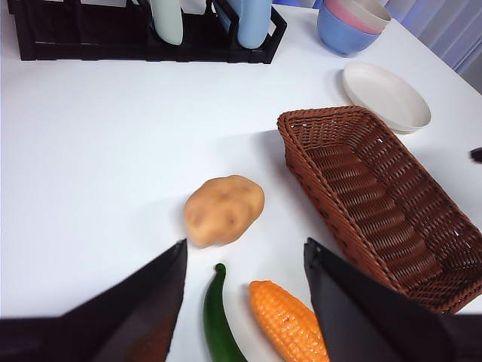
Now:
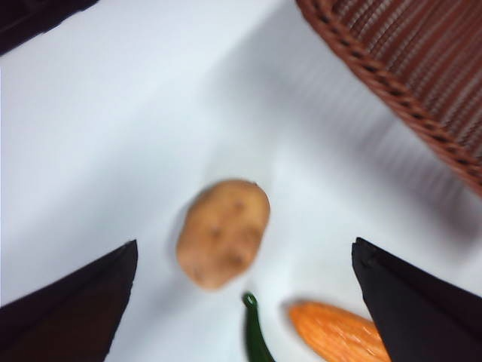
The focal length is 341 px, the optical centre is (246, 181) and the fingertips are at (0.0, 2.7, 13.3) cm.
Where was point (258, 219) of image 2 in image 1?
[256, 202]
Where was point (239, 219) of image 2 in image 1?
[242, 195]
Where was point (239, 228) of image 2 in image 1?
[241, 201]
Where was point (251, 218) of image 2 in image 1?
[251, 199]
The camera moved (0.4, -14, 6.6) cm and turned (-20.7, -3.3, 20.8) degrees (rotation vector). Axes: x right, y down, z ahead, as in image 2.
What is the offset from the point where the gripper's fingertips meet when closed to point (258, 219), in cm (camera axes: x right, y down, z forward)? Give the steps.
Match in image 1: (256, 202)
Lens distortion: small
Corrected for the turn = (256, 202) rotated by (20.7, 3.3, -20.8) degrees = (260, 69)
Parallax in y = 69 - 219 = -150 px
Pixels from centre = 69 - 181 = -112 px
Depth = (focal length × move down - pixels from centre × move ahead) / parallax = (341 × (-14) - (-112) × 6.6) / (-150) = (-4774 - (-739.2)) / (-150) = -4034.8 / (-150) = 26.9 cm
Right of the camera = (x - centre x) × depth / focal length = (258 - 246) × 26.9 / 341 = 0.9 cm
Down from the camera = (y - centre y) × depth / focal length = (219 - 181) × 26.9 / 341 = 3.0 cm
From the fingertips = (right, down, depth) - fingertips = (0.9, 3.0, 26.9) - (0.0, 2.7, 13.3) = (0.9, 0.3, 13.6) cm
Would closing now pinch that exact spot? no
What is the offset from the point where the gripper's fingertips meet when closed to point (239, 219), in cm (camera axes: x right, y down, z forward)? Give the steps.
Match in image 1: (242, 195)
Lens distortion: small
Corrected for the turn = (242, 195) rotated by (20.7, 3.3, -20.8) degrees = (244, 68)
Parallax in y = 68 - 219 = -151 px
Pixels from centre = 68 - 181 = -113 px
Depth = (focal length × move down - pixels from centre × move ahead) / parallax = (341 × (-14) - (-113) × 6.6) / (-151) = (-4774 - (-745.8)) / (-151) = -4028.2 / (-151) = 26.7 cm
Right of the camera = (x - centre x) × depth / focal length = (239 - 246) × 26.7 / 341 = -0.5 cm
Down from the camera = (y - centre y) × depth / focal length = (219 - 181) × 26.7 / 341 = 3.0 cm
From the fingertips = (right, down, depth) - fingertips = (-0.5, 3.0, 26.7) - (0.0, 2.7, 13.3) = (-0.5, 0.3, 13.4) cm
Would closing now pinch that exact spot? no
